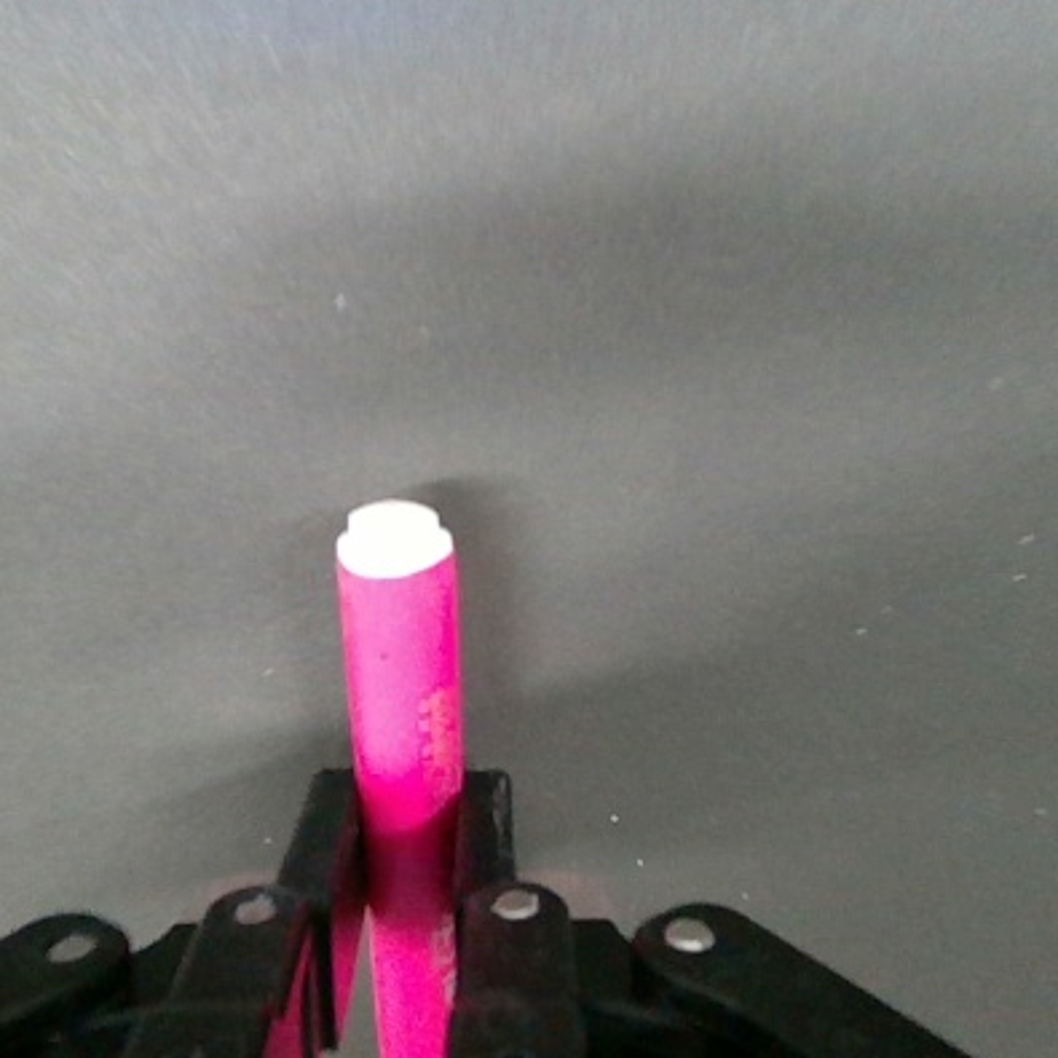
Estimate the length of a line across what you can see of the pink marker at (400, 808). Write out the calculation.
Real span ≈ 1.3 cm
Endpoints: (362, 809), (455, 807)
Span in pixels = √((455 − 362)² + (809 − 807)²) = 93 px
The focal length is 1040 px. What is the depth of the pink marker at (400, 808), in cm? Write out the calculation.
Depth = focal length × real span / span in pixels = 1040 × 1.3 / 93 = 14.5 cm
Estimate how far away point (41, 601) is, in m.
0.155
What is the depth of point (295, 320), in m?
0.142
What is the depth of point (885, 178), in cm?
13.8
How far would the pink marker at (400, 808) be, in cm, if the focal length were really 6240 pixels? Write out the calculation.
Depth = focal length × real span / span in pixels = 6240 × 1.3 / 93 = 87.2 cm
